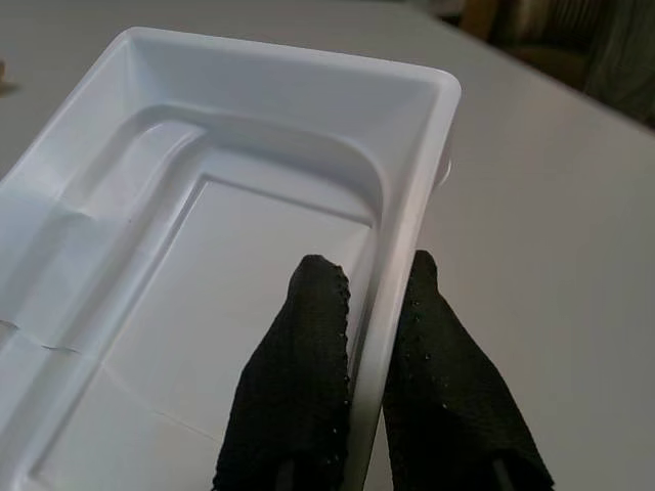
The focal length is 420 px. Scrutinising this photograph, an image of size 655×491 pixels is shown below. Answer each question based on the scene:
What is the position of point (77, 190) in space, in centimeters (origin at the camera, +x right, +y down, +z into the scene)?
(-7.9, -1.6, 13.0)

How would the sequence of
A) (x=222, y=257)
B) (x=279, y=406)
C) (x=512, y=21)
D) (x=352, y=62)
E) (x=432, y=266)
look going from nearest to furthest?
(x=279, y=406), (x=432, y=266), (x=352, y=62), (x=222, y=257), (x=512, y=21)

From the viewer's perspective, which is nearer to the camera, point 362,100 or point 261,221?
point 362,100

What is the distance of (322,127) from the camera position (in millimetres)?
125

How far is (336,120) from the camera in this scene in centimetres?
12.0

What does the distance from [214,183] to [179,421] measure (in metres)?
0.077

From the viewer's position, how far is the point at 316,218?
131 millimetres

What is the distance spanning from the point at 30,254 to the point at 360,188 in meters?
0.100

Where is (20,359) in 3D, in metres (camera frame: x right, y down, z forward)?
(-0.089, 0.034, 0.119)

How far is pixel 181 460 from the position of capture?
0.358 ft

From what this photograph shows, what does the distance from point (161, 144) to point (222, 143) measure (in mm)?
21

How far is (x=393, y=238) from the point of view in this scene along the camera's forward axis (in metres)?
0.081

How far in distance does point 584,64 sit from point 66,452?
3.585 feet

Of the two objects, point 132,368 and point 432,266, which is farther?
point 132,368

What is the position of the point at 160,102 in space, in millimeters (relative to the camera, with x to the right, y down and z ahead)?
(-57, -47, 140)

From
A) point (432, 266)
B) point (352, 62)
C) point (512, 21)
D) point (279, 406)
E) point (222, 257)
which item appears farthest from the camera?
point (512, 21)

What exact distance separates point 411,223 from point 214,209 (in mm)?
83

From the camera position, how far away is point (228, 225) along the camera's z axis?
0.138m

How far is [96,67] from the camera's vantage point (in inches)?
5.22

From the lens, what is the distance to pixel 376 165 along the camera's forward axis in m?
0.120

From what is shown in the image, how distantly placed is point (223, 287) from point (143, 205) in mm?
41

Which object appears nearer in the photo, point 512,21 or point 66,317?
point 66,317

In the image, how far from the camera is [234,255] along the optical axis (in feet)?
0.435
